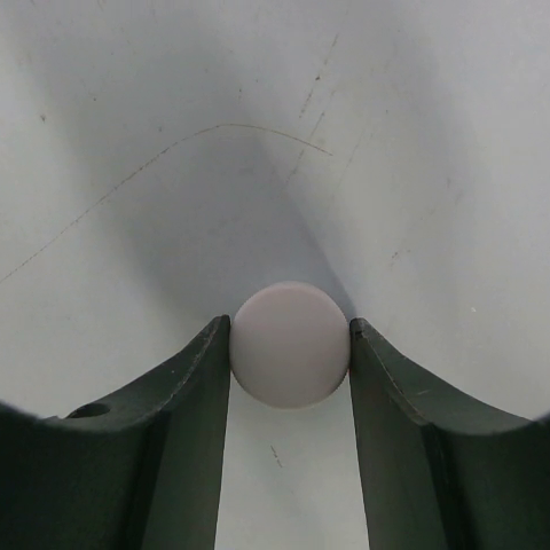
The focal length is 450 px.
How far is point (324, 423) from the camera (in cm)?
15.6
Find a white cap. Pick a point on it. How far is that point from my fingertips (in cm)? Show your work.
Where the fingertips would meet: at (291, 328), depth: about 14.9 cm
White cap: at (290, 345), depth: about 13.5 cm
Forward = object depth - fingertip depth = 13.5 - 14.9 = -1.4 cm
Right of the fingertips: about 0.0 cm
Down from the fingertips: about 0.4 cm
Total distance = sqrt(forward^2 + right^2 + down^2) = sqrt((-1.4)^2 + 0.0^2 + 0.4^2) = 1.5 cm
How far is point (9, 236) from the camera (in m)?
0.149
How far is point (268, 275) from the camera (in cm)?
14.6
